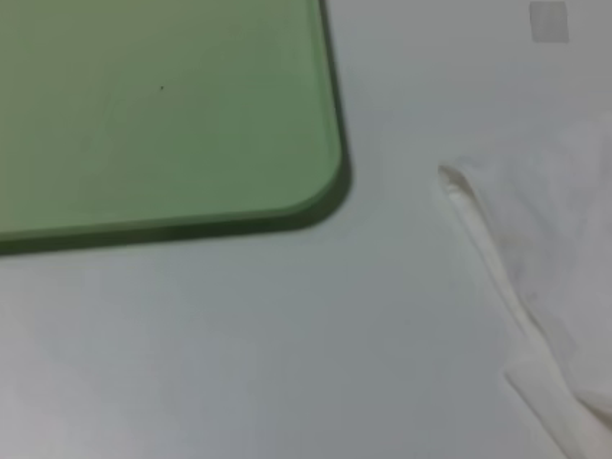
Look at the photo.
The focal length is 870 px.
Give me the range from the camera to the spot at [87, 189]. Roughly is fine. 41 centimeters.
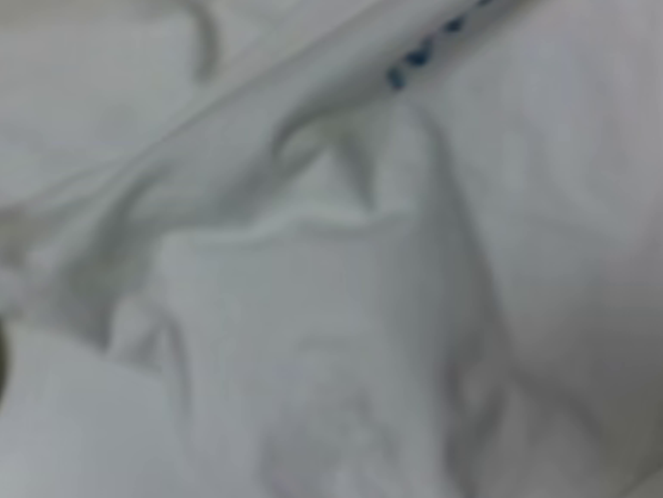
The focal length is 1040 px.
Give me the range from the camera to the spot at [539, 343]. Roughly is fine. 36 centimeters.
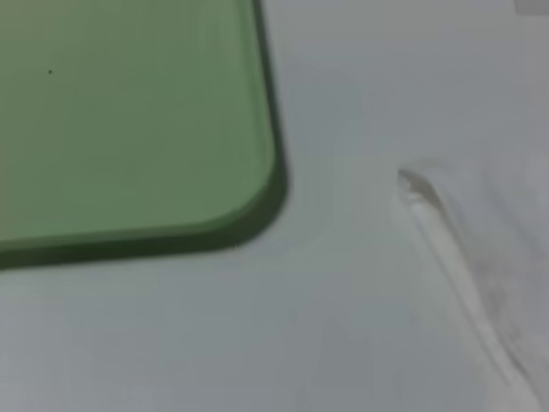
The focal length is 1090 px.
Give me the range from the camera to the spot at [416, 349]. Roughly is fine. 40 centimeters.
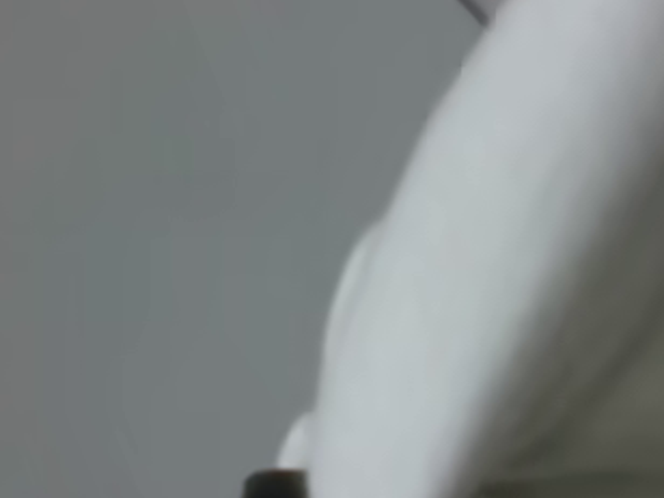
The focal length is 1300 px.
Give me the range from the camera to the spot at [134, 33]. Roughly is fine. 53 centimeters.
